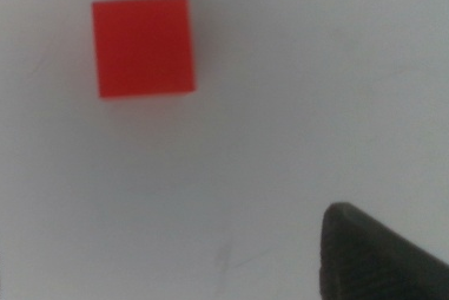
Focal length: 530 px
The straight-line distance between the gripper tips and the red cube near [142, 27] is 16.2 cm.
